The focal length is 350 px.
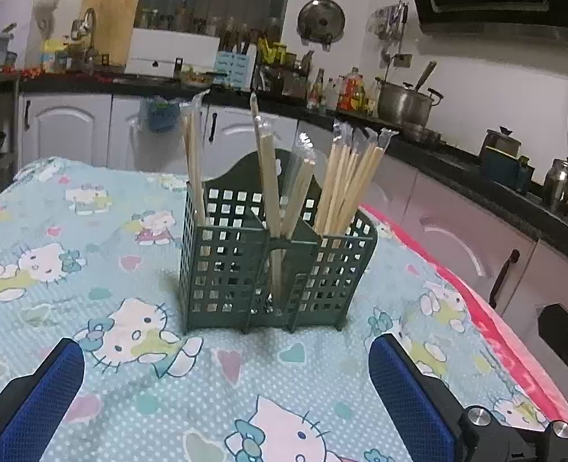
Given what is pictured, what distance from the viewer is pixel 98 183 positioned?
1.926 feet

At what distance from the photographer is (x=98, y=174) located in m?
0.63

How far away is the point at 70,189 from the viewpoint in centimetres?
53.4

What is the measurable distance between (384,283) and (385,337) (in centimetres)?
39.4

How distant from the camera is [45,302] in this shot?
0.27 m

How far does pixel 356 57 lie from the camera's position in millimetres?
2020

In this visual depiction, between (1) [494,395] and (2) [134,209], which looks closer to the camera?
(1) [494,395]

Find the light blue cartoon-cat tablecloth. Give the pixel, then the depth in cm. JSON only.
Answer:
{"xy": [131, 398], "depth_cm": 21.5}

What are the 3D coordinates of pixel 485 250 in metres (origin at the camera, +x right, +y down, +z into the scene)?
(0.420, 0.033, 0.639)

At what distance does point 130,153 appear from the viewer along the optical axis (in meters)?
1.37

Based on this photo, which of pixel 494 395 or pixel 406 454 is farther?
pixel 494 395

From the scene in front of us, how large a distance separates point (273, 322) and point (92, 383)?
182 mm

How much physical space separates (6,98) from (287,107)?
124.5cm

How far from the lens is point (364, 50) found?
1.99 m

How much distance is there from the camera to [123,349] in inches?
10.07

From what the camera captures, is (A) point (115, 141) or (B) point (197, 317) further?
(A) point (115, 141)

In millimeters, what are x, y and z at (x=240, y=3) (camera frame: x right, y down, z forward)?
(-200, -1387, 1804)

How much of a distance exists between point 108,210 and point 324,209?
0.34 meters
